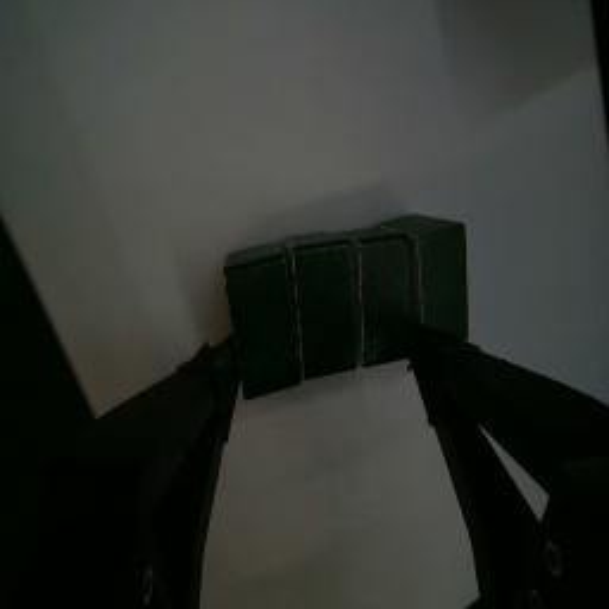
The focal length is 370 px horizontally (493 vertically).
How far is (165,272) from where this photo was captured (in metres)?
0.167

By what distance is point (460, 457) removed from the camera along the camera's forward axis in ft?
0.369

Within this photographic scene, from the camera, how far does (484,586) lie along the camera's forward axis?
0.333ft

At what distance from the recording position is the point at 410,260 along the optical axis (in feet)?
0.461

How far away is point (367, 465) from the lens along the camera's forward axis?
20.6cm

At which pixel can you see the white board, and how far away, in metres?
(215, 143), 0.165 metres

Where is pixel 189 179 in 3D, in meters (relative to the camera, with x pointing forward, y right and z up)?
(0.164, -0.052, 0.042)

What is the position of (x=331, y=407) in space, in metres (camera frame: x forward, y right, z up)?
(0.195, 0.013, -0.040)

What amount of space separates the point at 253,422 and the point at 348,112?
4.82 inches

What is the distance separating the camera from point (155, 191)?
0.161 m

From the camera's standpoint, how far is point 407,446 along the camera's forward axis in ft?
0.690

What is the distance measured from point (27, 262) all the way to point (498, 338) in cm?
23.9

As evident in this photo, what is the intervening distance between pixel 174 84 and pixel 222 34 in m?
0.026

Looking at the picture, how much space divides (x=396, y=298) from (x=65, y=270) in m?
0.137

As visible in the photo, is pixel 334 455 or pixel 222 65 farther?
pixel 334 455

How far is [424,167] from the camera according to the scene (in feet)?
0.629

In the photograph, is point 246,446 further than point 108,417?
Yes

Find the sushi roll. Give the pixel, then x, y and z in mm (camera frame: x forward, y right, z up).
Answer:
(353,305), at (140, 17, 0)

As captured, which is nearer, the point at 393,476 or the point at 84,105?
the point at 84,105
